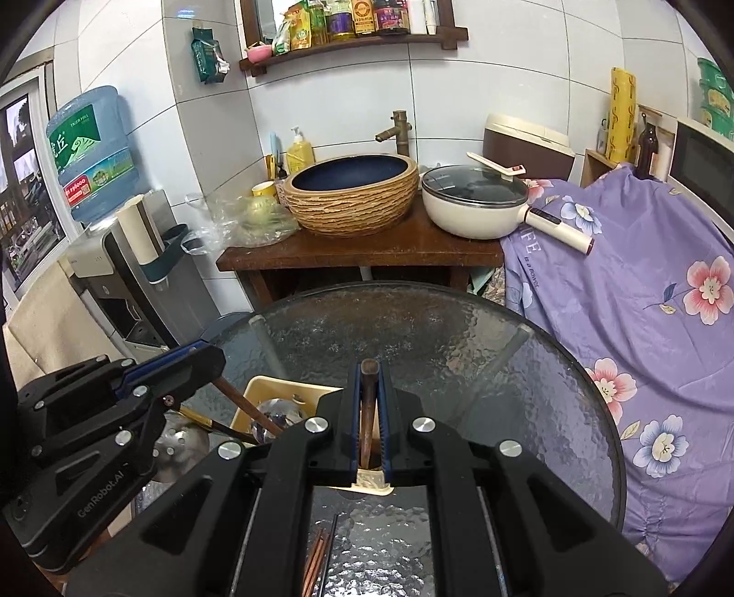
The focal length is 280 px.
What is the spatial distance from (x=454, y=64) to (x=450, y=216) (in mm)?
602

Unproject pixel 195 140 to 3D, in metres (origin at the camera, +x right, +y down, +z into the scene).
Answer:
(-0.490, -0.446, 0.607)

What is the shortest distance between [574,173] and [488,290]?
0.72 m

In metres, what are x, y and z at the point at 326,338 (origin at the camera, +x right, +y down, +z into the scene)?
(-0.071, 0.074, 0.496)

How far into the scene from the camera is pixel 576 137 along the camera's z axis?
731mm

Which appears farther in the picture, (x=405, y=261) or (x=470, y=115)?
(x=470, y=115)

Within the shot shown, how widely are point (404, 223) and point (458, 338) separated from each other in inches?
16.23

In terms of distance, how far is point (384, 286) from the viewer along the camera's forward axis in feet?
1.92

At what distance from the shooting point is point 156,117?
0.51m

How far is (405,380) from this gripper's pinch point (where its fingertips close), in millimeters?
305

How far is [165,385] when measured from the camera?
0.314 feet

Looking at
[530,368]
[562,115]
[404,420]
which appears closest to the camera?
[404,420]

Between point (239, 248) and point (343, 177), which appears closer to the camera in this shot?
point (239, 248)

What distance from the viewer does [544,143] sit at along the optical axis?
608 millimetres

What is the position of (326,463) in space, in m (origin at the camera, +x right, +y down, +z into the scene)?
(-0.011, 0.046, 0.068)

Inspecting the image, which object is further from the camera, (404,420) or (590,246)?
(590,246)

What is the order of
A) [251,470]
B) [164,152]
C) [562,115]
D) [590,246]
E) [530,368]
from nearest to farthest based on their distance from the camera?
[251,470]
[530,368]
[590,246]
[164,152]
[562,115]

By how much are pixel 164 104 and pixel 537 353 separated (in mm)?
1056

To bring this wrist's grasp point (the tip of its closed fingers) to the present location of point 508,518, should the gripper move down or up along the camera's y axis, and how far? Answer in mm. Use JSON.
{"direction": "down", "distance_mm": 18}

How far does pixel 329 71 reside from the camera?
0.75m

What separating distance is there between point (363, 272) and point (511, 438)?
2.617 feet

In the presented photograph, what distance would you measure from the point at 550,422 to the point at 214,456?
0.42 m

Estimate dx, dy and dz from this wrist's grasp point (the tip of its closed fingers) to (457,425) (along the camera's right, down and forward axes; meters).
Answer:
(0.124, 0.140, 0.216)

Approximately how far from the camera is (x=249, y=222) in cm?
75.3

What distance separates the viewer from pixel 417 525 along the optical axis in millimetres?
250

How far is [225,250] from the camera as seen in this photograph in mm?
796

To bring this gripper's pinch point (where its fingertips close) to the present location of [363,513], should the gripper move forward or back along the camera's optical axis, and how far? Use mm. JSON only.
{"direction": "forward", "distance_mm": 141}
